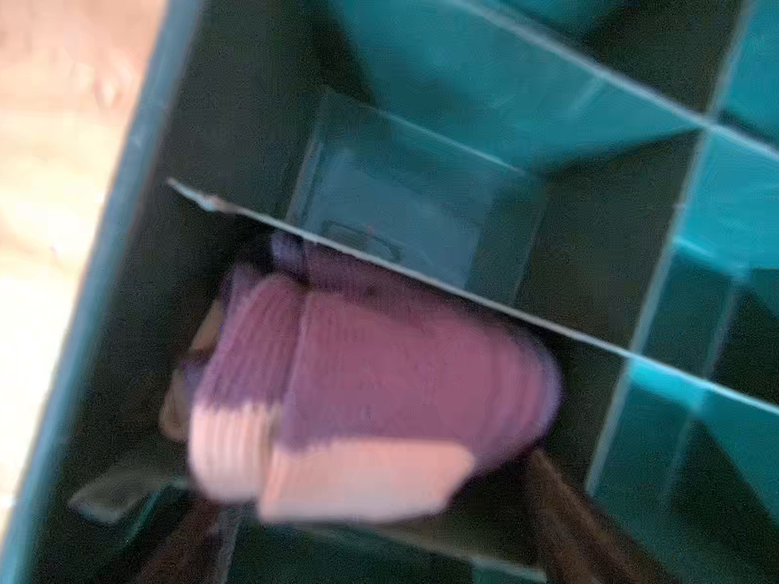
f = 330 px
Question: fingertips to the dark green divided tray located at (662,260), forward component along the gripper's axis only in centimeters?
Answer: 2.0 centimeters from the fingertips.

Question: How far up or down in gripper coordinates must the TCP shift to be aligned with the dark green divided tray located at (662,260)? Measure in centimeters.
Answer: It's 5.3 centimeters up in the gripper's frame.

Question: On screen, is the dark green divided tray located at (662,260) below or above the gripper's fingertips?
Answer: In the photo, the dark green divided tray located at (662,260) is above the gripper's fingertips.

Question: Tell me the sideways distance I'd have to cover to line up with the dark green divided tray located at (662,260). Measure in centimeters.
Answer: That's 7.7 centimeters right.

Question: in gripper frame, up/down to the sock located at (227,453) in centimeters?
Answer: A correction of 3.5 centimeters up.

